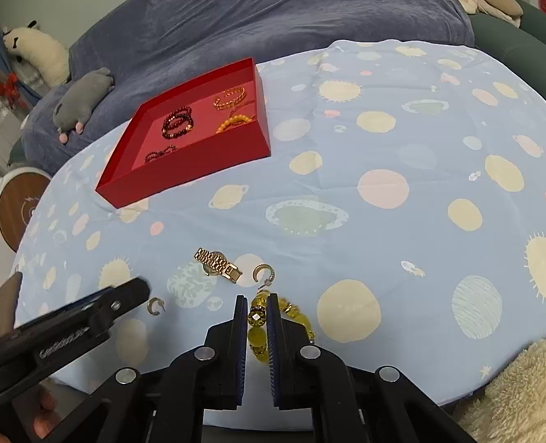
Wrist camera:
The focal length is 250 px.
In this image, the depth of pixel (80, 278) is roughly 27cm.
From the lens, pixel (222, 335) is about 8cm away.
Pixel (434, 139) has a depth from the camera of 23cm.
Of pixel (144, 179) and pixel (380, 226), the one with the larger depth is pixel (144, 179).
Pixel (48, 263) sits 33cm from the camera.
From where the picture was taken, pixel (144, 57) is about 106cm away.
